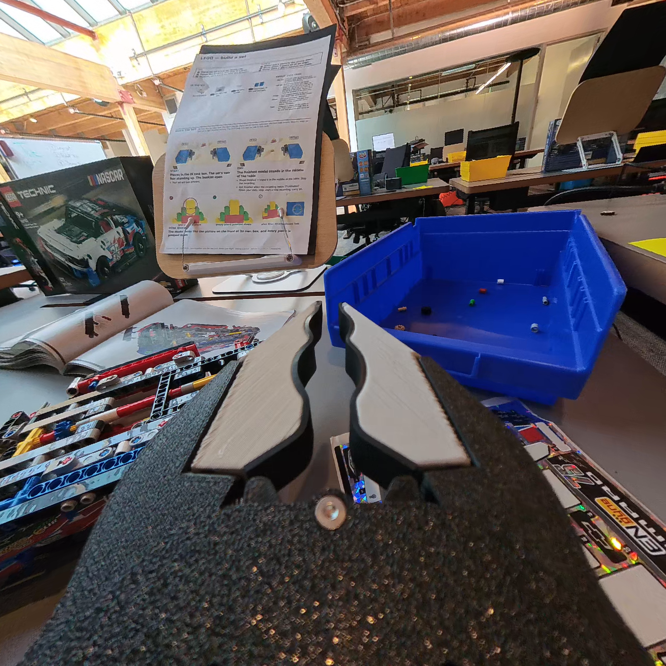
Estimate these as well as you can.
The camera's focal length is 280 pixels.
What depth would a depth sensor at the camera report for the spot at pixel [588, 9]?
Options: 452.5 cm | 227.2 cm
452.5 cm
As seen in the photo, which lies farther from the camera: the spot at pixel [598, 510] or the spot at pixel [527, 401]?
Options: the spot at pixel [527, 401] | the spot at pixel [598, 510]
the spot at pixel [527, 401]
Tell me the distance between the camera and the spot at pixel [357, 389].
Options: 44.6 cm | 26.3 cm | 9.1 cm | 15.5 cm
9.1 cm
How much extra distance from the camera does the spot at pixel [335, 5] have compared with the spot at pixel [9, 193]?
Options: 238.2 cm | 682.2 cm | 403.1 cm
403.1 cm
Please tell me the depth of the spot at pixel [659, 366] as seen from the camera.
Options: 86.6 cm | 46.0 cm | 24.4 cm
24.4 cm
What is the direct line distance between the spot at pixel [588, 9] and the spot at pixel [598, 510]?
Options: 1559.1 cm | 207.9 cm | 796.6 cm | 407.0 cm
796.6 cm
In three-dimensional space, how far apart are the spot at pixel [527, 401] and the spot at pixel [659, 366]?
Options: 12.9 cm | 5.1 cm | 8.1 cm
12.9 cm
